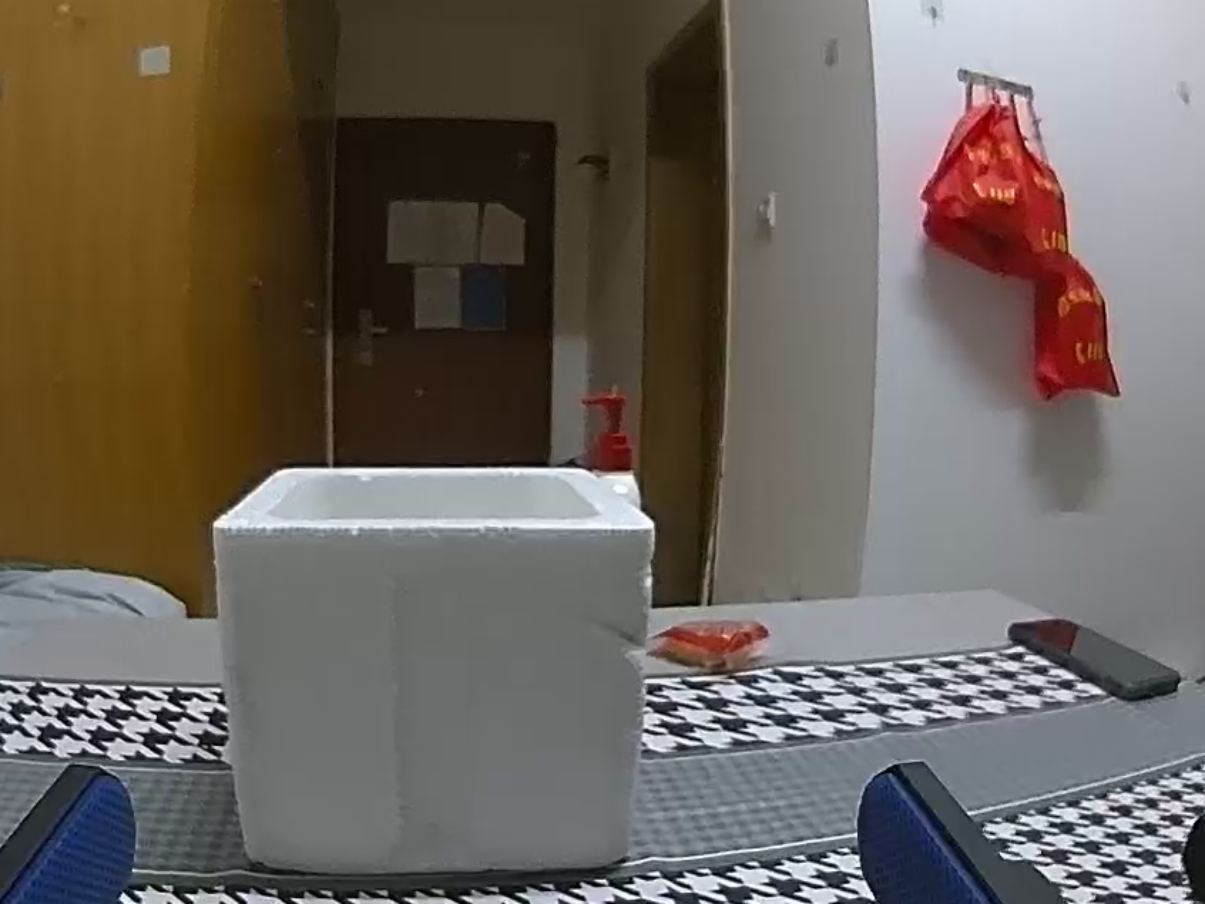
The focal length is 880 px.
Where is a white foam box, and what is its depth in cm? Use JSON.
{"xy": [435, 695], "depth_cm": 35.4}
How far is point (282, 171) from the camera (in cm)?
243.6
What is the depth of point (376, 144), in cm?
386.0
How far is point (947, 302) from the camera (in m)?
1.518
